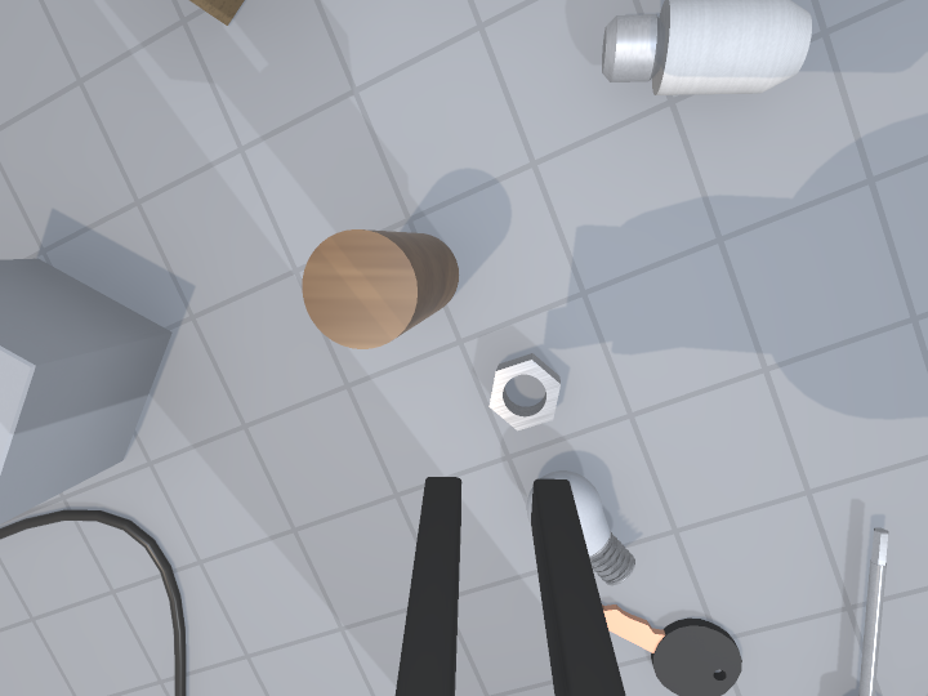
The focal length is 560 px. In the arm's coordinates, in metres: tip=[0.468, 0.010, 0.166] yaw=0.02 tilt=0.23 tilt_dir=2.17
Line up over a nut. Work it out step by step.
Nut: pixel (523, 413)
Going straight down, the gripper lands at: (516, 396)
Offset right in the picture: about 0.002 m
Offset up in the picture: about -0.003 m
Picture right, in the arm's axes = (cos(yaw), sin(yaw)) = (cos(0.02), sin(0.02)) = (1.000, 0.020)
Picture up, in the arm's axes = (-sin(yaw), cos(yaw)) = (-0.020, 1.000)
Move = offset right * picture right + offset up * picture up = 0.002 * (1.000, 0.020) + (-0.003) * (-0.020, 1.000) = (0.002, -0.003) m
New position = tip + move = (0.468, 0.010) + (0.002, -0.003) = (0.470, 0.007) m
Distance to move = sqrt(0.002^2 + (-0.003)^2) = 0.004 m
Lined up to begin with (within 0.02 m)? 0.004 < 0.02, so yes
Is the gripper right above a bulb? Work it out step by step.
Bulb: pixel (594, 530)
Going straight down, the gripper lands at: (516, 396)
Offset right in the picture: about 0.024 m
Offset up in the picture: about -0.033 m
Picture right, in the arm's axes = (cos(yaw), sin(yaw)) = (cos(0.02), sin(0.02)) = (1.000, 0.020)
Picture up, in the arm's axes = (-sin(yaw), cos(yaw)) = (-0.020, 1.000)
Move = offset right * picture right + offset up * picture up = 0.024 * (1.000, 0.020) + (-0.033) * (-0.020, 1.000) = (0.025, -0.033) m
New position = tip + move = (0.468, 0.010) + (0.025, -0.033) = (0.493, -0.023) m
Distance to move = sqrt(0.025^2 + (-0.033)^2) = 0.041 m
Lined up (within 0.02 m)? 0.041 >= 0.02, so no
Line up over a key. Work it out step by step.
Key: pixel (683, 652)
Going straight down, the gripper lands at: (516, 396)
Offset right in the picture: about 0.056 m
Offset up in the picture: about -0.081 m
Picture right, in the arm's axes = (cos(yaw), sin(yaw)) = (cos(0.02), sin(0.02)) = (1.000, 0.020)
Picture up, in the arm's axes = (-sin(yaw), cos(yaw)) = (-0.020, 1.000)
Move = offset right * picture right + offset up * picture up = 0.056 * (1.000, 0.020) + (-0.081) * (-0.020, 1.000) = (0.058, -0.080) m
New position = tip + move = (0.468, 0.010) + (0.058, -0.080) = (0.526, -0.070) m
Distance to move = sqrt(0.058^2 + (-0.080)^2) = 0.099 m
Lined up to begin with (within 0.02 m)? 0.099 >= 0.02, so no
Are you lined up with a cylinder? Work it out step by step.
Cylinder: pixel (377, 285)
Going straight down, the gripper lands at: (516, 396)
Offset right in the picture: about -0.027 m
Offset up in the picture: about 0.039 m
Picture right, in the arm's axes = (cos(yaw), sin(yaw)) = (cos(0.02), sin(0.02)) = (1.000, 0.020)
Picture up, in the arm's axes = (-sin(yaw), cos(yaw)) = (-0.020, 1.000)
Move = offset right * picture right + offset up * picture up = -0.027 * (1.000, 0.020) + 0.039 * (-0.020, 1.000) = (-0.028, 0.038) m
New position = tip + move = (0.468, 0.010) + (-0.028, 0.038) = (0.440, 0.048) m
Distance to move = sqrt((-0.028)^2 + 0.038^2) = 0.047 m
Lined up (within 0.02 m)? 0.047 >= 0.02, so no
